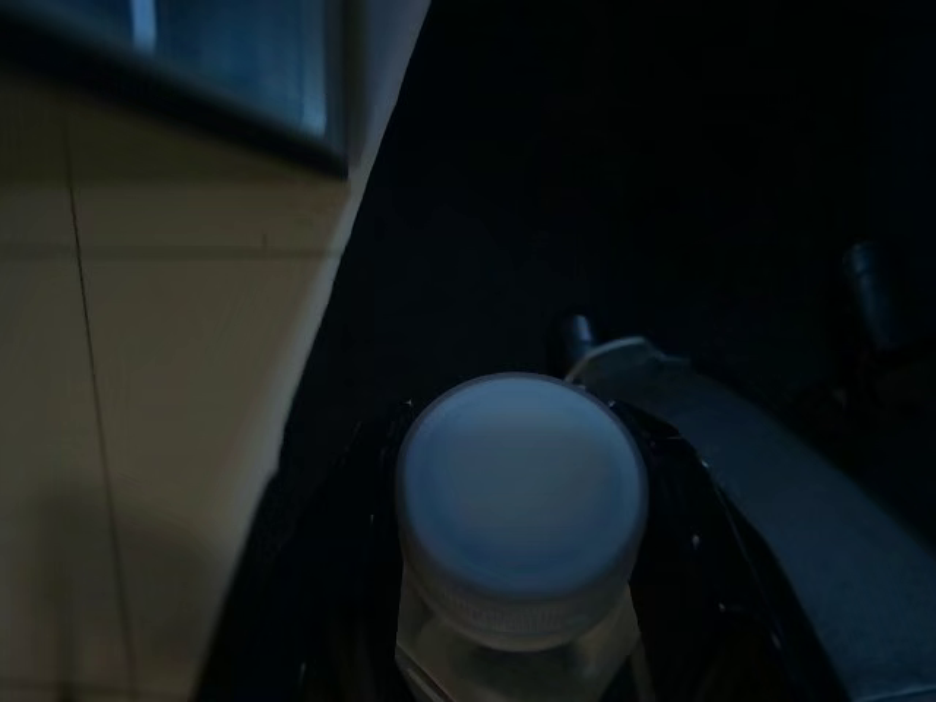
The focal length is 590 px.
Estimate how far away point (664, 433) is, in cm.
8.6
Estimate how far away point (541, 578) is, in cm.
7.2
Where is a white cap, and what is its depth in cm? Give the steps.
Position in the image: (524, 505)
Edges: (522, 375), (522, 647)
Size in pixels = 647 − 375 = 272 px
Physical size ≈ 3.8 cm
Distance = focal length × physical size ÷ size in pixels = 590 × 3.8 ÷ 272 = 8.2 cm
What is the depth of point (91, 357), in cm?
74.8
